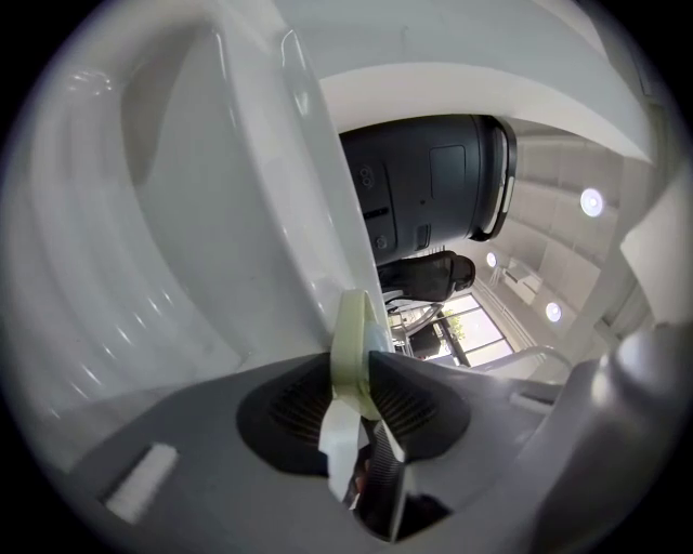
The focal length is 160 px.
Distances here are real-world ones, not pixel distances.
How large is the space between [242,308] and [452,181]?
1.926 ft

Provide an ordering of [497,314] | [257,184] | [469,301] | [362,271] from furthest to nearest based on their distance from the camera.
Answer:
[469,301], [497,314], [362,271], [257,184]

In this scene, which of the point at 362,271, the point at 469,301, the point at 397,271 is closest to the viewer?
the point at 362,271

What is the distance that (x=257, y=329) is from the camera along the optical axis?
83 millimetres

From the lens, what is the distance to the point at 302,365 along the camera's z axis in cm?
8.2

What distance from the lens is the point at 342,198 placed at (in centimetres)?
13.4

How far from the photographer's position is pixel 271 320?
82 millimetres

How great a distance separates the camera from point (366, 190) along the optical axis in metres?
0.432

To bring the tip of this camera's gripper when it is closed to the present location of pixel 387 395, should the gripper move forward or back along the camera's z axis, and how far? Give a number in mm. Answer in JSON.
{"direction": "back", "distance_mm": 30}

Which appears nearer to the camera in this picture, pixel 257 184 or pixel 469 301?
pixel 257 184

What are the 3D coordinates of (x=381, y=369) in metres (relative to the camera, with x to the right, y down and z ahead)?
(0.019, 0.053, 0.084)

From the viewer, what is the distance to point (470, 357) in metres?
3.988

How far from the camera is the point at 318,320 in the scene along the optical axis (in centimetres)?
8.9

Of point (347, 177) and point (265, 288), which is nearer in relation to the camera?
point (265, 288)

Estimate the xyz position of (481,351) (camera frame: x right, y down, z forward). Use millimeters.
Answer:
(4077, 2329, 3968)

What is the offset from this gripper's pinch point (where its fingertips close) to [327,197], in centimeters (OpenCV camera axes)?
(-2.6, -12.0, 1.9)

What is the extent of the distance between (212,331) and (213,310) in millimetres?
16

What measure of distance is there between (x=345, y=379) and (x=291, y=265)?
73 mm

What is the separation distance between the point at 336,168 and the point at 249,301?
0.121 meters

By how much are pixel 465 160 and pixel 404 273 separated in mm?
717

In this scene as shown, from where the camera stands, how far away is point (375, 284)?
0.619 ft

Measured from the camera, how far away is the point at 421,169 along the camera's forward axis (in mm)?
392

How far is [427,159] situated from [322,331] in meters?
0.510

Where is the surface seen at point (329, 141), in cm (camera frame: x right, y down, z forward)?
(-1.6, -11.1, 11.1)

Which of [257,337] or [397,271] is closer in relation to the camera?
[257,337]

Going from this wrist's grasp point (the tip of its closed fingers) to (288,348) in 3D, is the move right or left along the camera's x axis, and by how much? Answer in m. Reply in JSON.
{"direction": "left", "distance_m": 0.046}

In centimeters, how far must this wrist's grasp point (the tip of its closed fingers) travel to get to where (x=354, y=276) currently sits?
7.8
